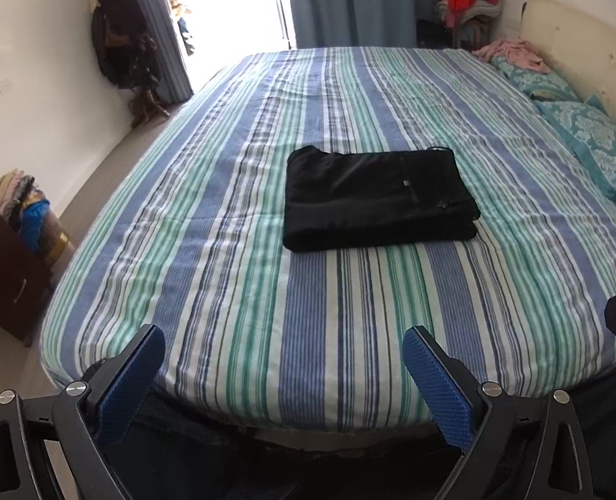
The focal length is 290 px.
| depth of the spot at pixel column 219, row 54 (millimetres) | 2687 |
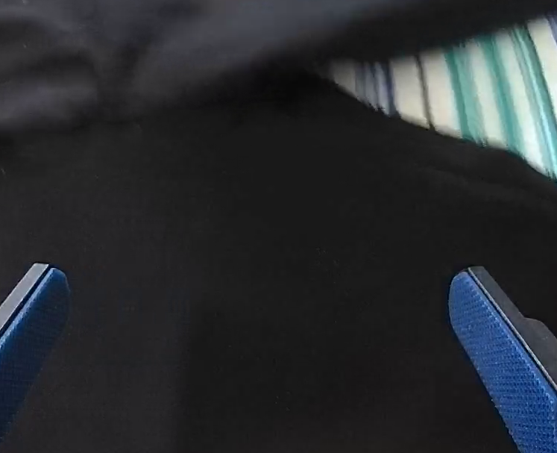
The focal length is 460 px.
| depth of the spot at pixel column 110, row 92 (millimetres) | 196 |
